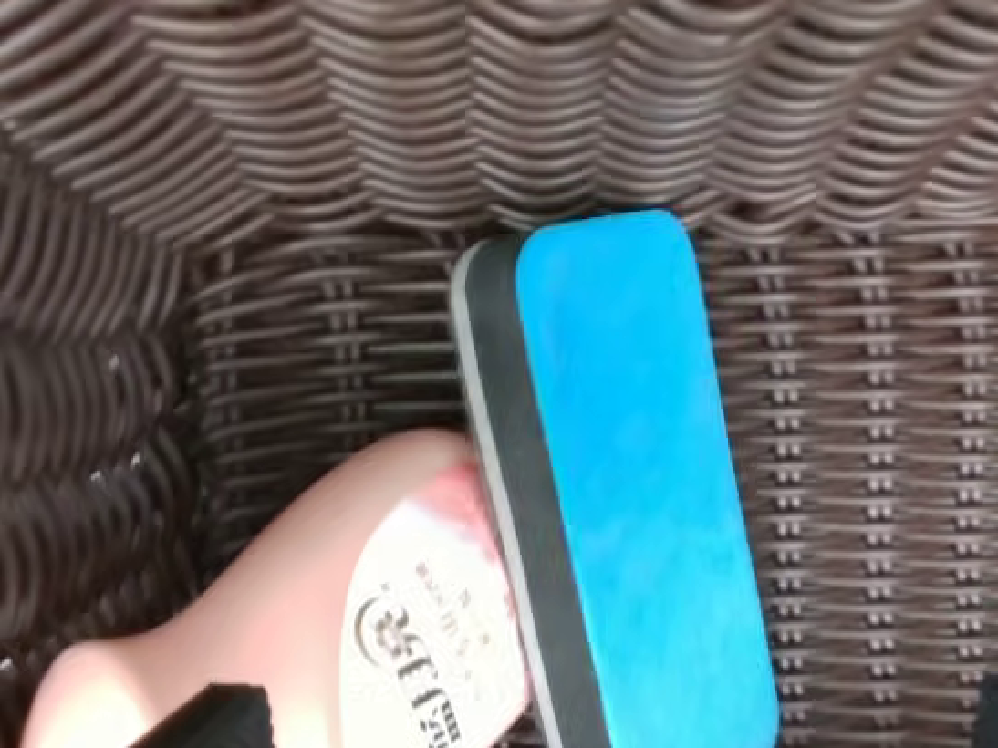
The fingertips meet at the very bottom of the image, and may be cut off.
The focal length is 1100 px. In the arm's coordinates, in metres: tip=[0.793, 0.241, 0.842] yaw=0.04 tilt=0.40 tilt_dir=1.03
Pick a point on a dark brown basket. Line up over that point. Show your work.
Dark brown basket: at (916, 187)
Where the gripper would land: (517, 590)
Gap right in the picture ≈ 0.083 m
Gap up in the picture ≈ 0.074 m
Picture right, in the arm's axes = (cos(yaw), sin(yaw)) = (cos(0.04), sin(0.04)) = (0.999, 0.040)
Picture up, in the arm's axes = (-sin(yaw), cos(yaw)) = (-0.040, 0.999)
Move = gap right × picture right + gap up × picture up = 0.083 × (0.999, 0.040) + 0.074 × (-0.040, 0.999) = (0.080, 0.077) m
Target = tip + move = (0.793, 0.241) + (0.080, 0.077) = (0.873, 0.318) m
Distance to move = √(0.080² + 0.077²) = 0.111 m
Lined up to begin with (within 0.02 m)? 0.111 ≥ 0.02, so no
